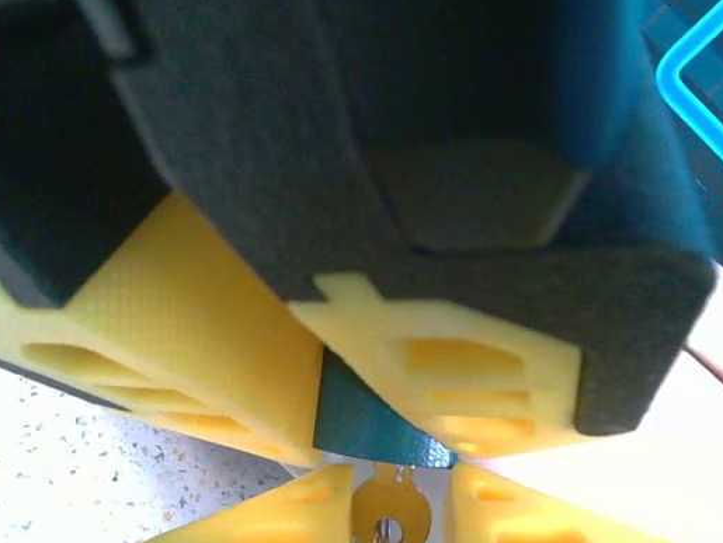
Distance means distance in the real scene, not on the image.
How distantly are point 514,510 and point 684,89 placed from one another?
0.472 meters

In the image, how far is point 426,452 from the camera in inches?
3.05

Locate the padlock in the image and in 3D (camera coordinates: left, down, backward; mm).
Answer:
(376, 439), at (-2, 24, -76)

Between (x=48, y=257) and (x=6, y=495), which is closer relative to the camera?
(x=48, y=257)

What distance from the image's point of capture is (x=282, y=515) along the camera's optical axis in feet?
0.238

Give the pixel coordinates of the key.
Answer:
(393, 514)

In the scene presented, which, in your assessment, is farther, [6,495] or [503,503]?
[6,495]

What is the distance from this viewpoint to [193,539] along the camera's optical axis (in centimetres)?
6.7

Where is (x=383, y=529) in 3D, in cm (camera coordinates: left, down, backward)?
(-0.4, 4.0, -8.4)

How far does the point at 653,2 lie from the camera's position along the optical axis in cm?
43.0

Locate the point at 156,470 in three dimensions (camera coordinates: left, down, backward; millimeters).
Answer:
(69, 67, -185)

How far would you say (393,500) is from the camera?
0.084m

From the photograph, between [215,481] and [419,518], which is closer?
[419,518]

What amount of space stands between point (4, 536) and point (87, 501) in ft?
0.071

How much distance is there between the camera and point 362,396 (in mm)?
78

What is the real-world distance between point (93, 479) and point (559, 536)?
0.154m

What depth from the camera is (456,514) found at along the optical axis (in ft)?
0.235

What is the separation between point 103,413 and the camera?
7.36 inches

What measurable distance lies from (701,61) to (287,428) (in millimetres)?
486
